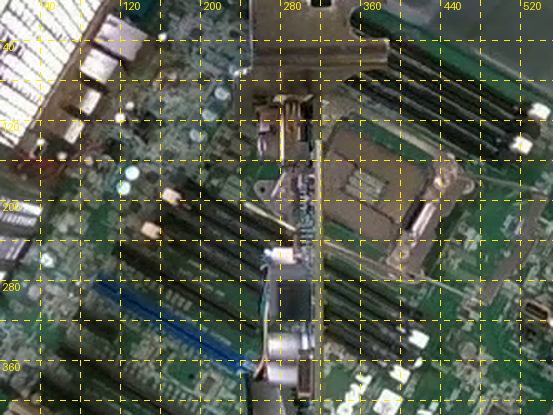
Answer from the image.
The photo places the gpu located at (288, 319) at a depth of 14 centimeters.
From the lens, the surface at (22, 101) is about 33 centimeters away.
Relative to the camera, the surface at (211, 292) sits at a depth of 39 centimeters.
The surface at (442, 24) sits 39 centimeters from the camera.
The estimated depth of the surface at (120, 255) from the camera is 38 centimeters.
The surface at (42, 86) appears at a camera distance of 34 centimeters.
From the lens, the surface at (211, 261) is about 39 centimeters away.
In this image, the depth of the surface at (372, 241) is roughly 39 centimeters.
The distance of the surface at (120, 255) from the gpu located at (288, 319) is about 26 centimeters.
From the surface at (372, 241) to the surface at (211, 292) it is 9 centimeters.
